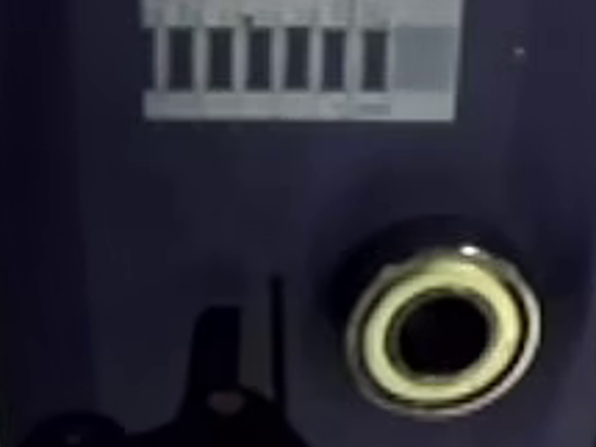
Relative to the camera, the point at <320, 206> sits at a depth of 17.7 centimeters.
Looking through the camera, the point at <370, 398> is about 19.6 centimeters away.
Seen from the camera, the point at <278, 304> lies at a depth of 18.5 centimeters.
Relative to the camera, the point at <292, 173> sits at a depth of 17.4 centimeters.
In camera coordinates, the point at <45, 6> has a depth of 15.7 centimeters.
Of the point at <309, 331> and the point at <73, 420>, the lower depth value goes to the point at <73, 420>.
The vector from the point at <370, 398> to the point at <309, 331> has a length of 1.9 centimeters.
